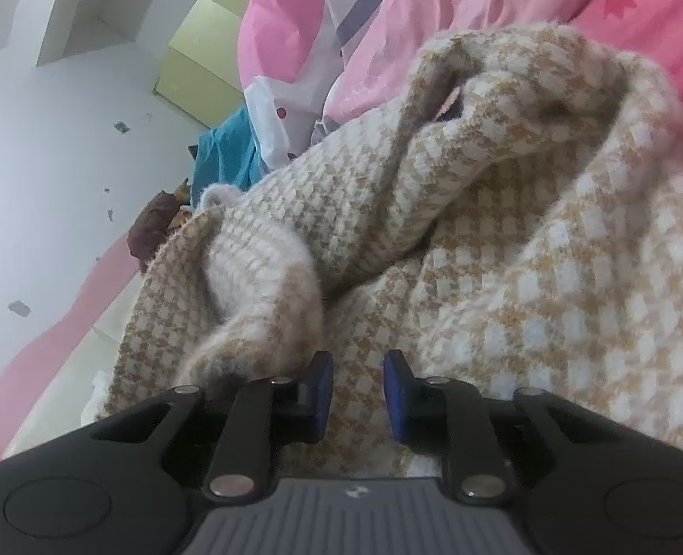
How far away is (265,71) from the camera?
72.0 cm

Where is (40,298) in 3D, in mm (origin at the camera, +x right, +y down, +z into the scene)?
(-1130, 82, 1299)

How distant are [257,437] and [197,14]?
2577mm

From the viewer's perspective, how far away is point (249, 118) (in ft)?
2.932

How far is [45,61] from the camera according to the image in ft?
6.345

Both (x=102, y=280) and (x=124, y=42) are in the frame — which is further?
(x=124, y=42)

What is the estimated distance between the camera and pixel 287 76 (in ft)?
2.321

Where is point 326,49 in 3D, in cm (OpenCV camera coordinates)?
(-2.9, -39.3, 65.9)

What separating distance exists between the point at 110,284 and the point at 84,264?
0.587 feet

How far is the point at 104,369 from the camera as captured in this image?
1230mm

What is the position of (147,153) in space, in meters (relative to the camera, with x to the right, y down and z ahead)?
(-1.064, -0.672, 2.079)

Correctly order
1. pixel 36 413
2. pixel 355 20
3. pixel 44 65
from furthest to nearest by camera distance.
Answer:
pixel 44 65 > pixel 36 413 > pixel 355 20

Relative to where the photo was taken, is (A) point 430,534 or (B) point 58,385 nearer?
(A) point 430,534

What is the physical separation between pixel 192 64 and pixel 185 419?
2591 mm

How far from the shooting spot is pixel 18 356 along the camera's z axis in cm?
109.8

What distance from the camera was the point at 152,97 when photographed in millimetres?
2362

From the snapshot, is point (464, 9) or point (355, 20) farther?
point (355, 20)

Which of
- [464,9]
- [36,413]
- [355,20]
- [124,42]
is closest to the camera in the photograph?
[464,9]

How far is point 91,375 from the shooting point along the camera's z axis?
1195 mm

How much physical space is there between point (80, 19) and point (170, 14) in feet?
2.301

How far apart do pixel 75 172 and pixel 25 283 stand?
2.280ft

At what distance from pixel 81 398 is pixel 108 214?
91.3cm

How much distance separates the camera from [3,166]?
4.816 ft
